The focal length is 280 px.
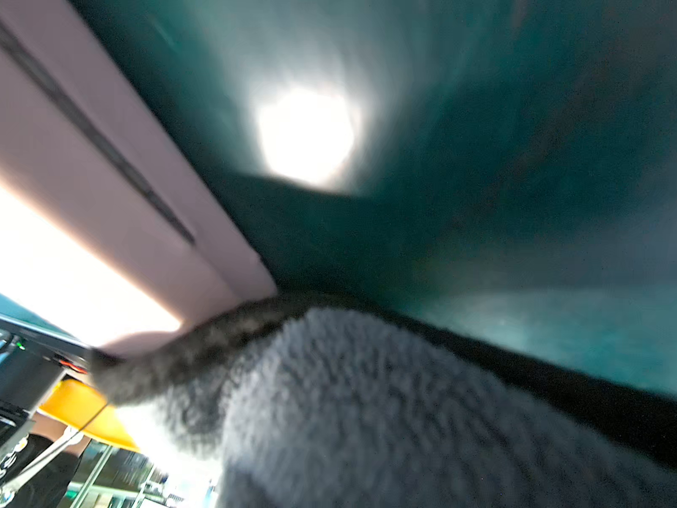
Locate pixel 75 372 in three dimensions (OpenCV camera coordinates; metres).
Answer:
(-0.362, 0.152, 0.363)

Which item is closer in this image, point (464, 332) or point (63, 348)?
point (464, 332)

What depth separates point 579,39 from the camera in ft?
0.14

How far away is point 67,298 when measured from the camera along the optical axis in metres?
0.06

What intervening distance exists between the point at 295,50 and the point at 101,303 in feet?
0.21

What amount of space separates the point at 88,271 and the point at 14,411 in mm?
465

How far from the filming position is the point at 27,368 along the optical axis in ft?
1.07

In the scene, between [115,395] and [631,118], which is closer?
[631,118]

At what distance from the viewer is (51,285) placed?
0.183 feet

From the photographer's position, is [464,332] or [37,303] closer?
[37,303]

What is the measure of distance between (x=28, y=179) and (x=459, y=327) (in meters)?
0.11

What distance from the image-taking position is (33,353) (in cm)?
33.6

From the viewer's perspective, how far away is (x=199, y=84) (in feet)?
0.16

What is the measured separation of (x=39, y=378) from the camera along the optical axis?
336 mm

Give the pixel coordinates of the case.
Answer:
(43, 153)

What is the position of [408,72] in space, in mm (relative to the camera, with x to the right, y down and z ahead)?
(11, -28, 47)

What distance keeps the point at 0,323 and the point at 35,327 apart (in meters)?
0.11

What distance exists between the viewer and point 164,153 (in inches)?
2.28
